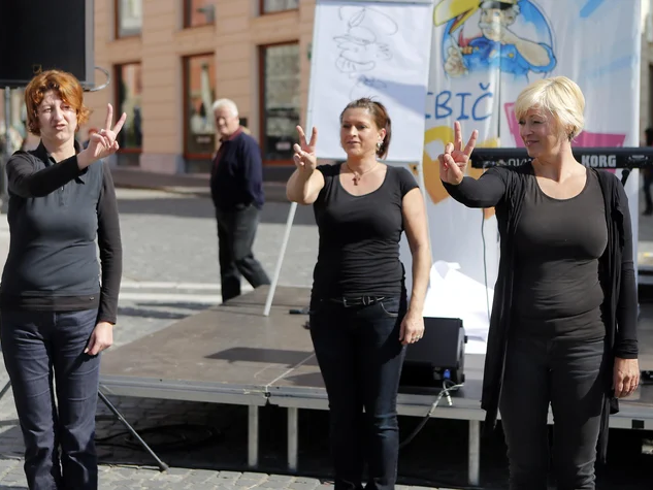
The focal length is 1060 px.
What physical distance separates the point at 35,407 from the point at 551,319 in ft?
5.94

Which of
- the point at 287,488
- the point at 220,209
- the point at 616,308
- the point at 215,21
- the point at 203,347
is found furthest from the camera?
the point at 215,21

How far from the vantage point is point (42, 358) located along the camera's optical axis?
3712mm

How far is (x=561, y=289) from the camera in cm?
325

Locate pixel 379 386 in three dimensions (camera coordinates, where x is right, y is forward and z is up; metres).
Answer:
(0.20, 4.01, -0.53)

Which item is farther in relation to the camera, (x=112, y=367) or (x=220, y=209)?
(x=220, y=209)

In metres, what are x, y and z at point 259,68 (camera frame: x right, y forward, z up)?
(-1.77, 28.04, 4.65)

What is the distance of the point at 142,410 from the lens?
20.0 ft

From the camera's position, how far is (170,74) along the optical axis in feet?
100

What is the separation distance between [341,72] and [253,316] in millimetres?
1753

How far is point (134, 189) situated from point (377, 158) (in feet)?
76.3

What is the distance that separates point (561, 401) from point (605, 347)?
215mm

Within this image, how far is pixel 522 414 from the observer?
10.9ft

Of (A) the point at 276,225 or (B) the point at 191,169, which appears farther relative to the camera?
(B) the point at 191,169

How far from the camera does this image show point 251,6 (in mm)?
27632

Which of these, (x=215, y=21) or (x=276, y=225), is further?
(x=215, y=21)

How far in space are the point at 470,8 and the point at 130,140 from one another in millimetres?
27516

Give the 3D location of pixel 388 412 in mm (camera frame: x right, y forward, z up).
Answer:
(235, 4044, -636)

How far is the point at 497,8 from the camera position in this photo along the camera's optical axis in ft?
21.4

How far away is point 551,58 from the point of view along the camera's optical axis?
21.6 ft

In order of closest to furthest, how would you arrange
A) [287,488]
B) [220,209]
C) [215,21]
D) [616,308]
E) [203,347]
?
[616,308], [287,488], [203,347], [220,209], [215,21]

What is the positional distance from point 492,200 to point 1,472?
284 cm

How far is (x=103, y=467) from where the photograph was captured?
499 cm
